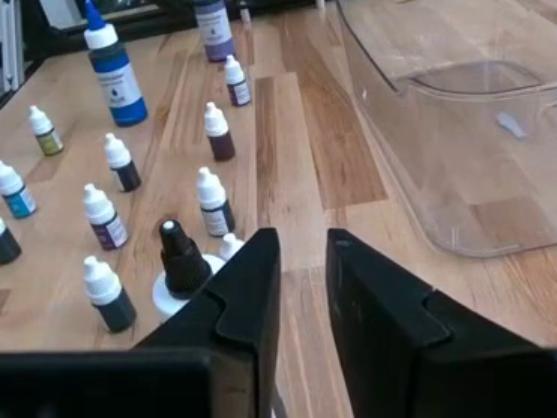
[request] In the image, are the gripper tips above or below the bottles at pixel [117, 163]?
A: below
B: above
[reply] A
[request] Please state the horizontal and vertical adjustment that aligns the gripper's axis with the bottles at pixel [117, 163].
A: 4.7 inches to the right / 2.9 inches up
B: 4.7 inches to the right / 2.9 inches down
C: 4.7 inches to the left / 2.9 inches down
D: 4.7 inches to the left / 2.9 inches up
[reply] C
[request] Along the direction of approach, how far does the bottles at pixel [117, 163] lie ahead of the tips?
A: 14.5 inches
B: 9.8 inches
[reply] B
